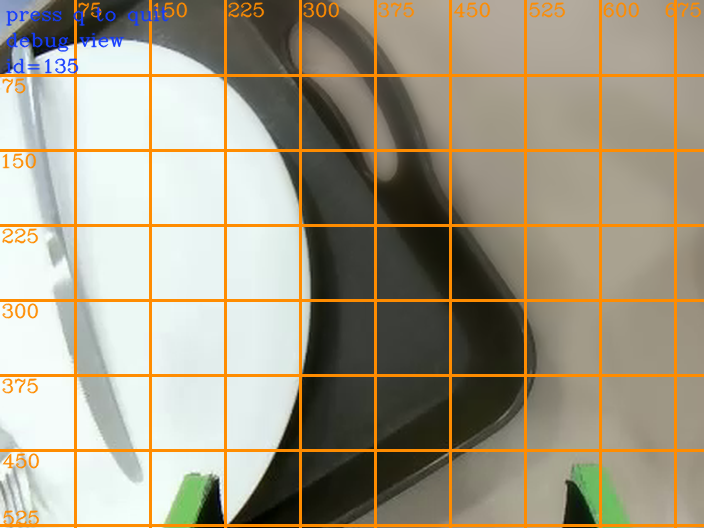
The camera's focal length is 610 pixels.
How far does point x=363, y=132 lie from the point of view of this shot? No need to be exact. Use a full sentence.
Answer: From where the picture was taken, point x=363, y=132 is about 0.26 metres away.
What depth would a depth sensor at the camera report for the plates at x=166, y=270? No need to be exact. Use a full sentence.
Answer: The camera sees the plates at x=166, y=270 at a depth of 0.25 metres.
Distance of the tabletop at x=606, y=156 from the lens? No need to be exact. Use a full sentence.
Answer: From the look of it, the tabletop at x=606, y=156 is 0.24 metres from the camera.
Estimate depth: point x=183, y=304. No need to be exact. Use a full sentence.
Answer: Point x=183, y=304 is at a depth of 0.24 metres.
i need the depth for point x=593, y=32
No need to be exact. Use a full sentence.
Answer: Measured from the camera, point x=593, y=32 is 0.25 metres away.
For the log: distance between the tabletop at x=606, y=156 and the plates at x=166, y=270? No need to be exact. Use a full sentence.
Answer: The straight-line distance between the tabletop at x=606, y=156 and the plates at x=166, y=270 is 0.19 metres.
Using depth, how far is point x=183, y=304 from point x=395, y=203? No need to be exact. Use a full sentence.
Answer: As the crow flies, point x=183, y=304 to point x=395, y=203 is 0.09 metres.
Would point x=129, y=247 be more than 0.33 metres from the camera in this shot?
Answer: no
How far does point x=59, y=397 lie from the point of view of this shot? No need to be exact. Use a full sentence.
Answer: The distance from the camera to point x=59, y=397 comes out to 0.25 metres.
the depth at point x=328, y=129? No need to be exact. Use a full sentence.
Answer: Point x=328, y=129 lies at roughly 0.26 metres from the camera.
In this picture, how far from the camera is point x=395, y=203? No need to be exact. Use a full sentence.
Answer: In camera coordinates, point x=395, y=203 has a depth of 0.24 metres.
